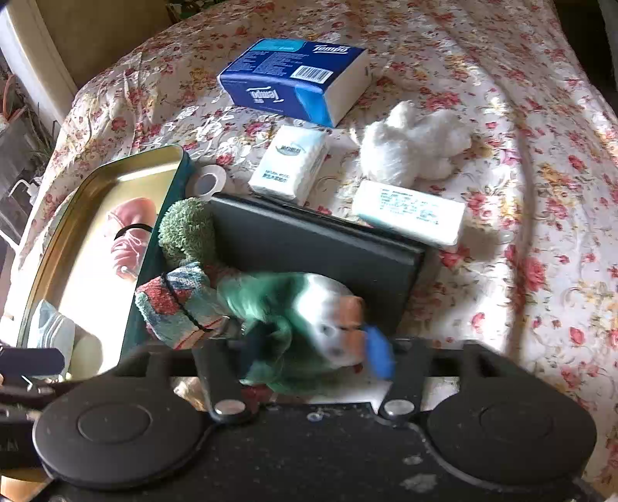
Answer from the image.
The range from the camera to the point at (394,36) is 383 millimetres.
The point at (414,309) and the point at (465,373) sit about 130 millimetres from each other.
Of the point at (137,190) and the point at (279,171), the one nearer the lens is the point at (279,171).
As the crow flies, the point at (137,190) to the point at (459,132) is 368 millimetres.
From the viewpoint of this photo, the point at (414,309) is 194 millimetres away.
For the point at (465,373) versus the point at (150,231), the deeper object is the point at (150,231).
